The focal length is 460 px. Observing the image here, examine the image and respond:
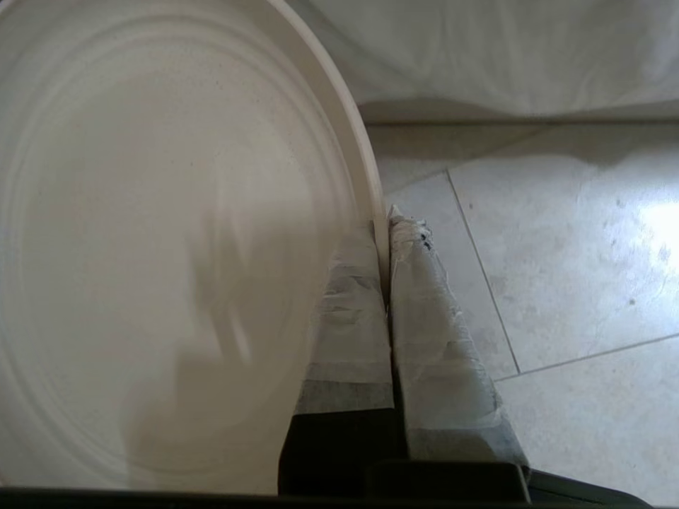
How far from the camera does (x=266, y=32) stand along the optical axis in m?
0.147

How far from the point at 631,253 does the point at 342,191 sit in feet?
2.013

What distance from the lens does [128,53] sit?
16.8cm

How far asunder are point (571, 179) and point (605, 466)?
405 millimetres

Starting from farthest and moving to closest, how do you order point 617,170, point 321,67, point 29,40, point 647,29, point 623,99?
point 617,170 > point 623,99 > point 647,29 > point 29,40 > point 321,67

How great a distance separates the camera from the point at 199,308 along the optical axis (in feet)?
0.590

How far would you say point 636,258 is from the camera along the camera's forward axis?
61.4cm

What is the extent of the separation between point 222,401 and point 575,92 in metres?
0.386

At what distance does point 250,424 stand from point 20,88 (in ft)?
0.505

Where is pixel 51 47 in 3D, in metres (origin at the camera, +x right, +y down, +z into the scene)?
(-0.105, -0.076, 0.168)

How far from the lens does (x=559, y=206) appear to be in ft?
2.130

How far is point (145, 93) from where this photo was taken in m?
0.172

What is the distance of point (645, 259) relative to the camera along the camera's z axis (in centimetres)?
60.9

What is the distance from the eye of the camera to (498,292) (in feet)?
2.230

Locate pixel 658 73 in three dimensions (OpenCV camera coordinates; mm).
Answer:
(249, -142, 351)

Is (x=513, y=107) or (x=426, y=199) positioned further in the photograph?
(x=426, y=199)

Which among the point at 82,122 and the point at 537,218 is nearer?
the point at 82,122

